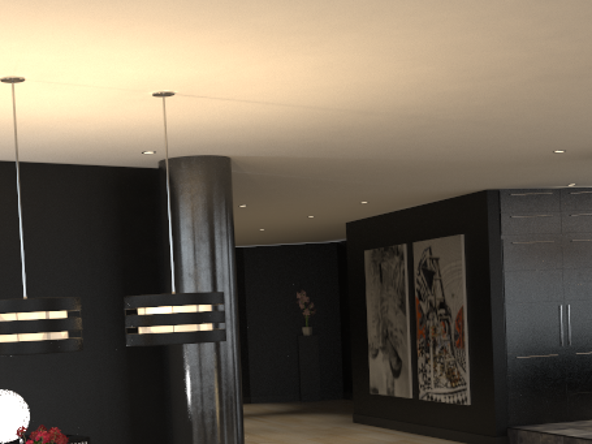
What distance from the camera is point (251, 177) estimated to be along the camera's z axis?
10.1 meters

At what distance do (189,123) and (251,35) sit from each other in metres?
2.13

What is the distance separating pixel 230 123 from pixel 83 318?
2159mm

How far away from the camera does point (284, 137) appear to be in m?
7.96

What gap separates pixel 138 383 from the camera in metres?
8.75

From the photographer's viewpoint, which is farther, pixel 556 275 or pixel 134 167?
pixel 556 275

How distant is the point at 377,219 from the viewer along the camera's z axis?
49.0ft

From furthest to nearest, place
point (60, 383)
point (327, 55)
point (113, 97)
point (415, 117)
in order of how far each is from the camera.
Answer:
point (60, 383) > point (415, 117) > point (113, 97) > point (327, 55)

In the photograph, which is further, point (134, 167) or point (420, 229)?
point (420, 229)

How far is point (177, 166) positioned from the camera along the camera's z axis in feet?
28.1

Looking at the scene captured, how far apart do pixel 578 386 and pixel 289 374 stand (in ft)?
26.4

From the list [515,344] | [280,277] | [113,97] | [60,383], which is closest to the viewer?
[113,97]

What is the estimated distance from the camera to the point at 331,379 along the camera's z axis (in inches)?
787

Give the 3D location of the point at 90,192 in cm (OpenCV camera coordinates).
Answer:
(-154, -23, 863)

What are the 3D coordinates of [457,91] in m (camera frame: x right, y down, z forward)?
(0.89, -0.71, 6.71)

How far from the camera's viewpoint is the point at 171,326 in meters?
5.87

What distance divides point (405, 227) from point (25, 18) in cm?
1002

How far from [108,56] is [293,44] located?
827mm

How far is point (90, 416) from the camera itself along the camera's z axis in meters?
8.43

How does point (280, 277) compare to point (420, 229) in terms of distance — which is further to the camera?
point (280, 277)

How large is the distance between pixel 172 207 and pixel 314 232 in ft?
29.7

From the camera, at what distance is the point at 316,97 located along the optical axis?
21.6 feet

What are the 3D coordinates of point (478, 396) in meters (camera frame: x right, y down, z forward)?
(1.97, 1.90, 12.57)
